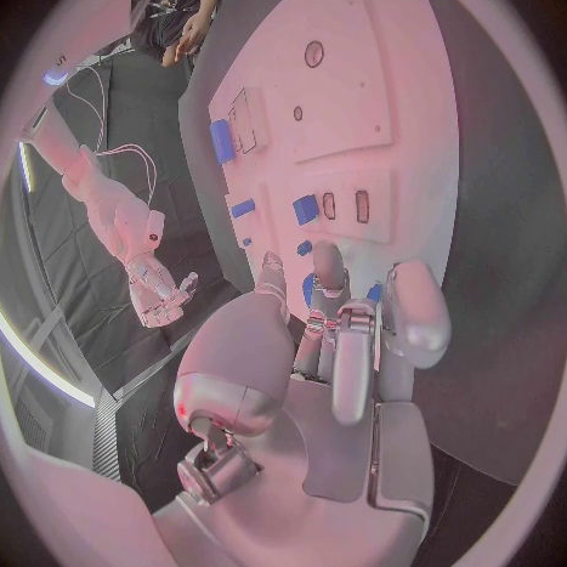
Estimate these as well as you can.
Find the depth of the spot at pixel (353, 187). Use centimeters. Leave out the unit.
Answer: 13.0
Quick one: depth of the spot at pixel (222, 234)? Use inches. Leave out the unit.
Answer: 20.0
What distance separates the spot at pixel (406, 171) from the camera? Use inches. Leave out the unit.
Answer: 3.7
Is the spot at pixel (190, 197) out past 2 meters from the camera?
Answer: no
